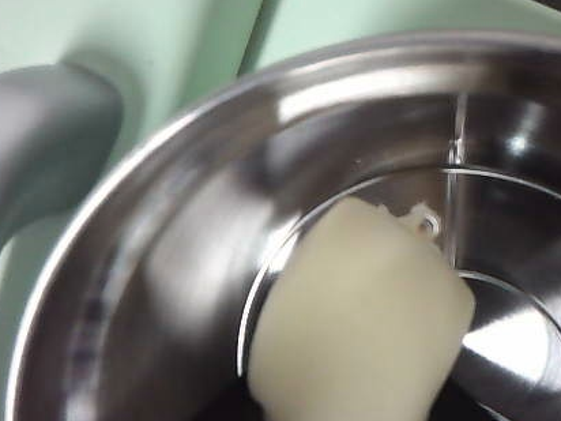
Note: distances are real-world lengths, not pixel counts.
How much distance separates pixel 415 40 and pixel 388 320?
4.8 cm

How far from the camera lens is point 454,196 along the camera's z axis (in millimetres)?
148

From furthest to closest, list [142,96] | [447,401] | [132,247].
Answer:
[142,96]
[132,247]
[447,401]

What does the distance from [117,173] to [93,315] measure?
0.109 ft

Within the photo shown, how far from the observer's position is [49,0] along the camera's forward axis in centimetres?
15.7

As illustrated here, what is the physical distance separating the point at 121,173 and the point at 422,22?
0.287 ft

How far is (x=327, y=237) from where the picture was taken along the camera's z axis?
0.114 meters

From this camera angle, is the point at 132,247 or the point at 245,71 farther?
the point at 245,71

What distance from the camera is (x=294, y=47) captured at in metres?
0.164

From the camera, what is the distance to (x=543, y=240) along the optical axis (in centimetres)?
14.7

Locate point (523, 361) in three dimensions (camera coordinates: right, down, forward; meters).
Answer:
(0.061, 0.038, 0.149)

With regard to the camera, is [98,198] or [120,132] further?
[120,132]

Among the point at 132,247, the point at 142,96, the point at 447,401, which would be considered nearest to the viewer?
the point at 447,401

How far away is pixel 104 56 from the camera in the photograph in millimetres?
154

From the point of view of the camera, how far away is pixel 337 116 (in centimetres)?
13.4

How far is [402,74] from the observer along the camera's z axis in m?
0.111

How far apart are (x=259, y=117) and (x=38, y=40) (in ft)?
0.226

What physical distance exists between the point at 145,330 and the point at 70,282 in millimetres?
29

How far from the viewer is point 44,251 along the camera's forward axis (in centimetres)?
16.6

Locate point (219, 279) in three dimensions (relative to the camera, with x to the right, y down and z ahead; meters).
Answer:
(-0.015, 0.018, 0.156)

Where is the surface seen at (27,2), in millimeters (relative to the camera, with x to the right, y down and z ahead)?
(-61, -51, 158)
